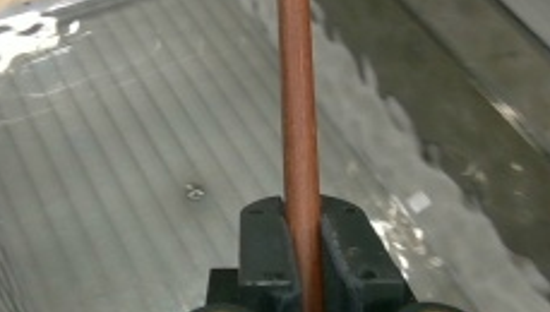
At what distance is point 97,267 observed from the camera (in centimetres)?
19.0

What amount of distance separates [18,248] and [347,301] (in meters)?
0.157

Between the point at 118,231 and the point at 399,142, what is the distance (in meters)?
0.117

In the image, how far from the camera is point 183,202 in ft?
0.693

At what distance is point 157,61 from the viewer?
25.3cm

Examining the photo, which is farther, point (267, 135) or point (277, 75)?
point (277, 75)

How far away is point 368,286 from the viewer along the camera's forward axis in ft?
0.245

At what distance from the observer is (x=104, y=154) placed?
22.0 centimetres

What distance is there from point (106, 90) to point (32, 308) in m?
0.106

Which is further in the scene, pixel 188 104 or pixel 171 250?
pixel 188 104

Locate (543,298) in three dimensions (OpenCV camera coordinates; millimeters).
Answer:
(109, 58, 211)

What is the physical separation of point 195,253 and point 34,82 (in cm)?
11.3

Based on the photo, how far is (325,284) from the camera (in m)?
0.088

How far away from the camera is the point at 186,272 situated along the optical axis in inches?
7.64

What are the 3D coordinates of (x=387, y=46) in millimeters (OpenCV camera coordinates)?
(41, -40, 199)

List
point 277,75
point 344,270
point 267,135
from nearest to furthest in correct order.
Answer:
point 344,270 → point 267,135 → point 277,75

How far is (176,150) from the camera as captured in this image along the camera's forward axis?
22.5cm

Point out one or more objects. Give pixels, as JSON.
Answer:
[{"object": "rod", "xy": [296, 97]}]
